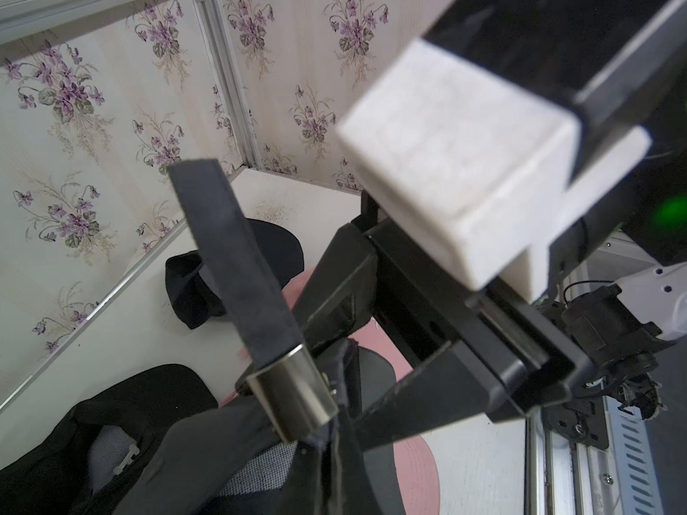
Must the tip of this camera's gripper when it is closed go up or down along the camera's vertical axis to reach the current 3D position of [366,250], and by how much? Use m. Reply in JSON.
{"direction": "up", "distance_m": 0.052}

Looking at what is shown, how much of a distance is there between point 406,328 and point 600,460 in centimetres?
42.5

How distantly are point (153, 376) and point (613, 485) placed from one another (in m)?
0.618

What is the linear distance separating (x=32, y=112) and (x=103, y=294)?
1.027 feet

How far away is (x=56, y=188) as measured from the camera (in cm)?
44.9

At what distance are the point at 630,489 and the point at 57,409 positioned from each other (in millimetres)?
774

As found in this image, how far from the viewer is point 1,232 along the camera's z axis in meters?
0.400

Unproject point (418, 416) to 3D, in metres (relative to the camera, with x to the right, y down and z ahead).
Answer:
(0.024, 0.049, 0.096)

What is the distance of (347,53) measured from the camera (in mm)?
576

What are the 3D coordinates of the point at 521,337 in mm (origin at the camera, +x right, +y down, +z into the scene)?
(60, 25, 102)

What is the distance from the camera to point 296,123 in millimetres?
725

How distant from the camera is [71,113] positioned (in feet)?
1.448

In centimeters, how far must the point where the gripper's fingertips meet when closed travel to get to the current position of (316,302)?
3.8

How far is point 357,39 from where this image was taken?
1.820 ft

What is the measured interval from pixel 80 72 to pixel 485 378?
65.9 centimetres

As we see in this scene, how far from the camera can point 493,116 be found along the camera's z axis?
0.050 m

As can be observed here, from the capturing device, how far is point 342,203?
69.0 centimetres

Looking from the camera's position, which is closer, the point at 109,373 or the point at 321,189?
the point at 109,373

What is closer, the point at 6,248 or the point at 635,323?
the point at 635,323

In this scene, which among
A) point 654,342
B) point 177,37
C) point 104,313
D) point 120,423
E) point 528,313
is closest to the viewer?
point 528,313

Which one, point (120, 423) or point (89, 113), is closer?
point (120, 423)

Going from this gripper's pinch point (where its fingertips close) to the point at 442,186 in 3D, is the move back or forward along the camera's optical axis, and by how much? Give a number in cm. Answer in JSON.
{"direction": "back", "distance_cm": 4.5}

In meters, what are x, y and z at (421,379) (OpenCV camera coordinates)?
(0.026, 0.038, 0.098)

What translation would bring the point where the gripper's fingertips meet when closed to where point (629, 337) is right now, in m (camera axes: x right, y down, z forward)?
(0.313, 0.031, 0.234)

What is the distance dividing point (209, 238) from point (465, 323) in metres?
0.085

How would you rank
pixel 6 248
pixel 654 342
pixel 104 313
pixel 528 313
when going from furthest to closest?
pixel 104 313 → pixel 6 248 → pixel 654 342 → pixel 528 313

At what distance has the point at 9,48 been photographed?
36.1 centimetres
